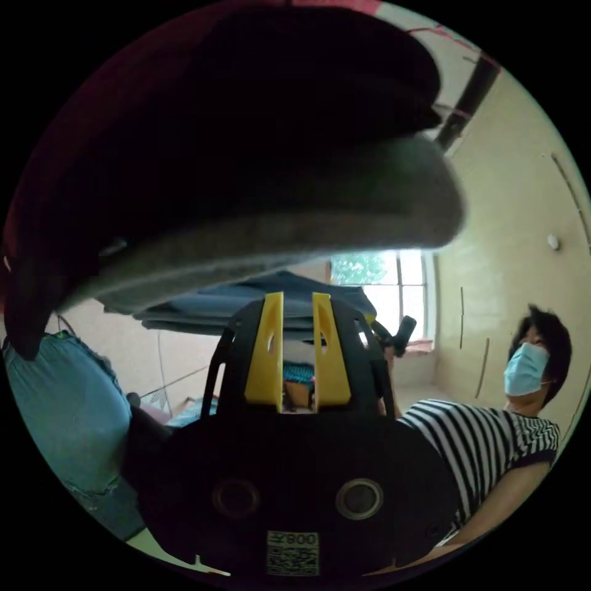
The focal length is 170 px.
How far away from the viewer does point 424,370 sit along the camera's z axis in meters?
2.739

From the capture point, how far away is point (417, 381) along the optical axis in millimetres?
2743

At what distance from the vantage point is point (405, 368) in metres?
2.786

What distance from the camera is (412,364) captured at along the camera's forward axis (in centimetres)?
277.7

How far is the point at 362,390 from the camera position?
0.065 m

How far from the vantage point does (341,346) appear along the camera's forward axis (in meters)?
0.083

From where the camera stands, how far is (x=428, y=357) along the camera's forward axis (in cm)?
274.5

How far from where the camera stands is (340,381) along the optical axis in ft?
0.226
